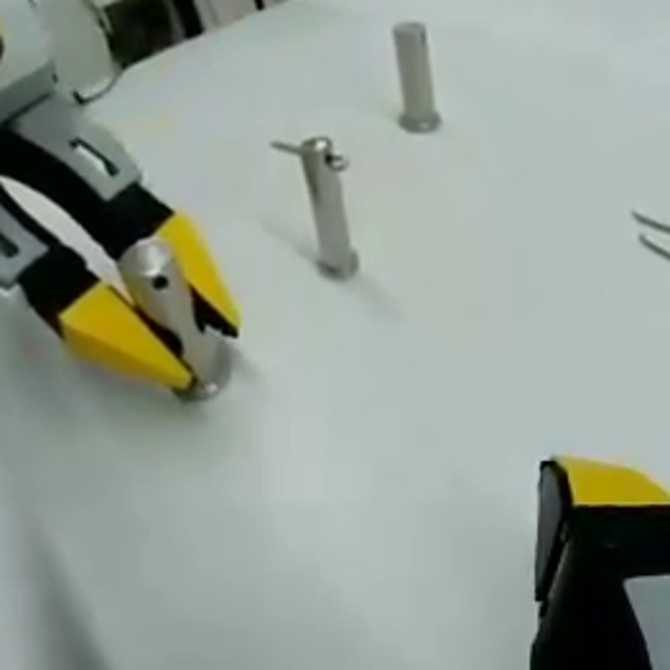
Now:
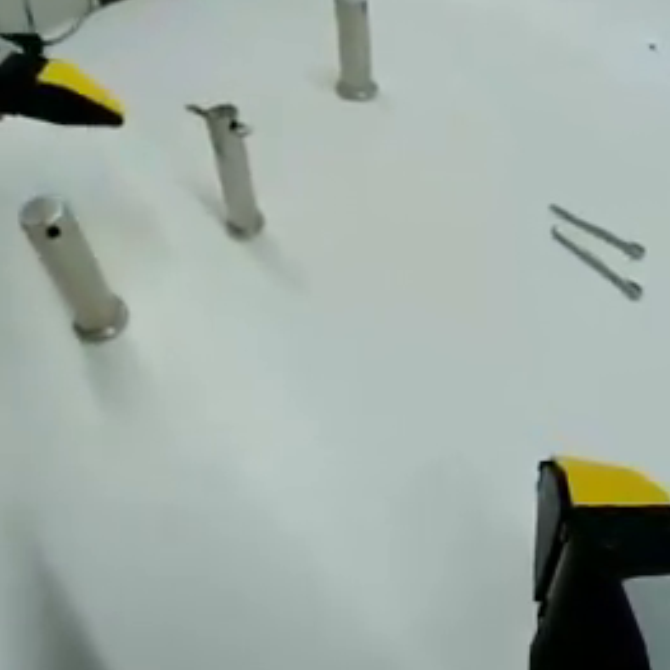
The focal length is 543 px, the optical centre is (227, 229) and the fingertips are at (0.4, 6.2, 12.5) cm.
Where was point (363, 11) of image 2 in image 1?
[422, 41]
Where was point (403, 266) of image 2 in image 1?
[506, 289]
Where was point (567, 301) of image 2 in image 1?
[666, 305]
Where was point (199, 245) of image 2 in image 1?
[298, 289]
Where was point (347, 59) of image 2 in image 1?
[410, 91]
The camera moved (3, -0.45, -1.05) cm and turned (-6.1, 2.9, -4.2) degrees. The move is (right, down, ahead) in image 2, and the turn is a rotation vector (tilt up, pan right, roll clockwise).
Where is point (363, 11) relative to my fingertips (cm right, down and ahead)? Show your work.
Same point in image 1: (422, 41)
Lens distortion: too large to triangulate
Estimated depth ≈ 28.9 cm
Right of the camera ≈ 7.8 cm
Down from the camera ≈ -12.6 cm
From the fingertips = (right, down, depth) - fingertips = (7.8, -12.6, 28.9) - (0.4, 6.2, 12.5) = (7.4, -18.8, 16.4) cm
Between the fingers? no
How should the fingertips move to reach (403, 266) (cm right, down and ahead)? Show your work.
Same point in image 1: (506, 289)
Lens distortion: too large to triangulate
Estimated depth ≈ 21.9 cm
Right of the camera ≈ 7.4 cm
Down from the camera ≈ 1.5 cm
From the fingertips = (right, down, depth) - fingertips = (7.4, 1.5, 21.9) - (0.4, 6.2, 12.5) = (7.0, -4.7, 9.4) cm
Between the fingers? no
